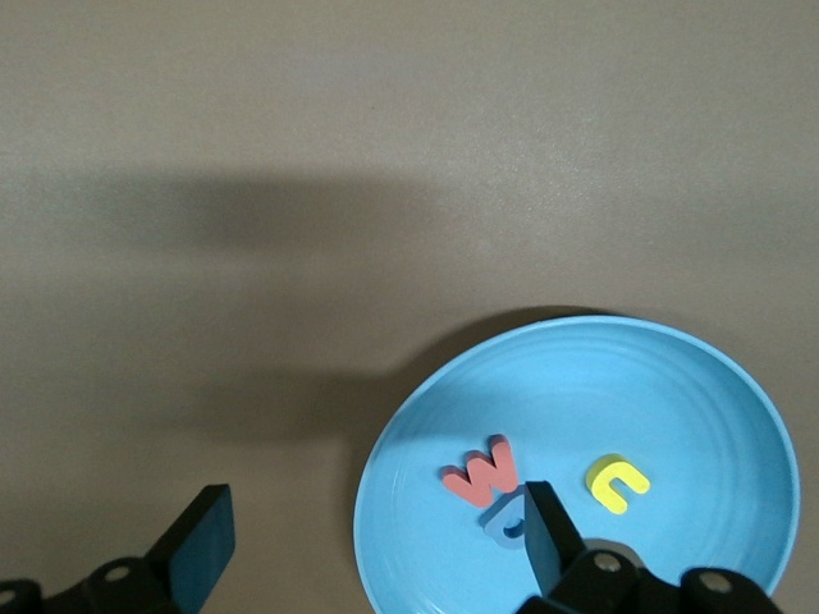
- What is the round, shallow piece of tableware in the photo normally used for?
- Serving or holding food
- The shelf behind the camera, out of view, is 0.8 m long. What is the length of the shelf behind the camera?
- 0.8 m
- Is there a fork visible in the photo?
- No, there is no fork visible.
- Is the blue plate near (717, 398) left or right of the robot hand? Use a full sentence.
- The blue plate near (717, 398) is positioned to the gripper's right.
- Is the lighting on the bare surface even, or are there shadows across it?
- There are soft dark shadows across the surface.
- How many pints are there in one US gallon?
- 8 pints
